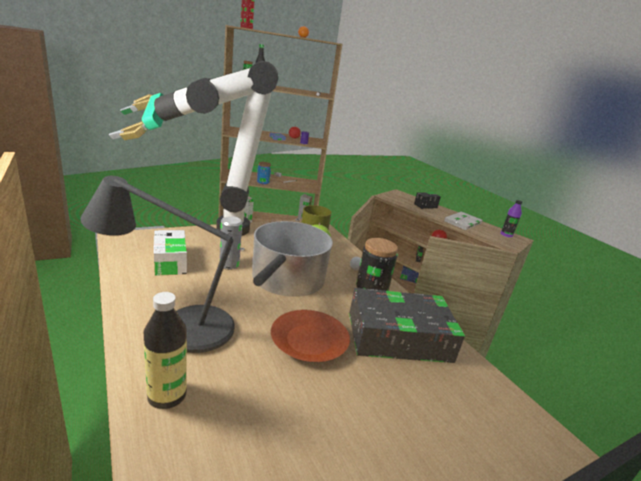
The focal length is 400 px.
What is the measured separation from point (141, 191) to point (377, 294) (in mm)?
534

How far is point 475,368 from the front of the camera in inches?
33.23

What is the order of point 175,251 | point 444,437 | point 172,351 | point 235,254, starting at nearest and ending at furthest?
point 172,351 < point 444,437 < point 175,251 < point 235,254

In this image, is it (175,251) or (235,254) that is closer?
(175,251)

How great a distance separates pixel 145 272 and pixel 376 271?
0.572 m

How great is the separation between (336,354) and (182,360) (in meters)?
0.302

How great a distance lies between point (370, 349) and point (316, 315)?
0.495ft

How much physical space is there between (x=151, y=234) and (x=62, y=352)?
46.39 inches

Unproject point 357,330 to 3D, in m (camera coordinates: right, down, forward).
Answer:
(0.078, 0.189, 0.843)

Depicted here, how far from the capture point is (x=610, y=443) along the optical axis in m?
1.886

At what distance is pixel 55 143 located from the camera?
2.369 meters

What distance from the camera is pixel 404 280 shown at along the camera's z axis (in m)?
2.356

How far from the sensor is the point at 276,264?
0.862m

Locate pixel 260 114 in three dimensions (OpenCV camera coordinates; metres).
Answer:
(-0.166, -0.346, 1.098)

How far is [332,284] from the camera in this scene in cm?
106.2

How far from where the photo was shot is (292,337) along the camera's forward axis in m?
0.841

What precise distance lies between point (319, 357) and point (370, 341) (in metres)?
0.110

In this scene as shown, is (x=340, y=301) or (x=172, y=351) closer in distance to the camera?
(x=172, y=351)

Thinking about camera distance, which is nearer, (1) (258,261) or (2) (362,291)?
(2) (362,291)

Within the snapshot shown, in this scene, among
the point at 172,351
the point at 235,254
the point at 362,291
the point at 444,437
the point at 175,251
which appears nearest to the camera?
the point at 172,351

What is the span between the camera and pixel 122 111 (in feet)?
3.709

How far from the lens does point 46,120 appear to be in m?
2.254

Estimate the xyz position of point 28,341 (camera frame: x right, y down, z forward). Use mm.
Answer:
(-670, 233, 920)
